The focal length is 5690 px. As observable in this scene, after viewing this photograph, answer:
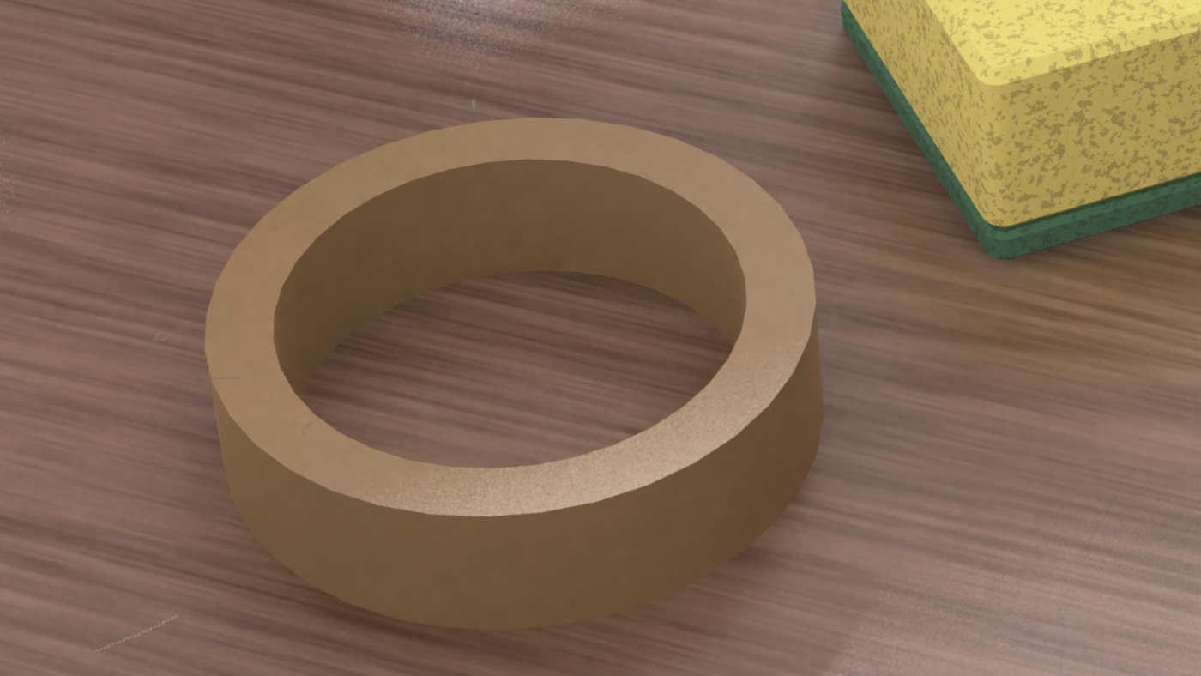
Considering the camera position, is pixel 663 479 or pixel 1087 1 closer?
pixel 663 479

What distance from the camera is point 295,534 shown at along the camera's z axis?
0.894m

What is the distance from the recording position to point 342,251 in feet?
3.064

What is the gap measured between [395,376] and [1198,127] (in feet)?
0.455

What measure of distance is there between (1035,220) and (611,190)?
7.1cm

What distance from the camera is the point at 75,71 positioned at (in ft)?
3.298

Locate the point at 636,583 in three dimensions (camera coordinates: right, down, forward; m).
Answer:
(0.006, 0.038, 0.886)

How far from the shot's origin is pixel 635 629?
0.885 m

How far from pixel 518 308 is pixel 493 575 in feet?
0.257

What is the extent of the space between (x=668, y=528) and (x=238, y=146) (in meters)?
0.141

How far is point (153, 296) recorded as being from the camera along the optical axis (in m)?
0.956

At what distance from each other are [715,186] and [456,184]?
0.044 metres

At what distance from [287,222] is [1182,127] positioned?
5.84 inches

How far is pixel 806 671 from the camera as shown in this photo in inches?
34.46

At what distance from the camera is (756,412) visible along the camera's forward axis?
88.5cm

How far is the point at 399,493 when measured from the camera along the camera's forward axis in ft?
2.879

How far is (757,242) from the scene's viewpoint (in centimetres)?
91.7

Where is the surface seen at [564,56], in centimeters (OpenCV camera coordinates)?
(-0.6, -4.9, 99.7)

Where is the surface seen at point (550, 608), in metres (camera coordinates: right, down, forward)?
(-0.008, 0.042, 0.885)
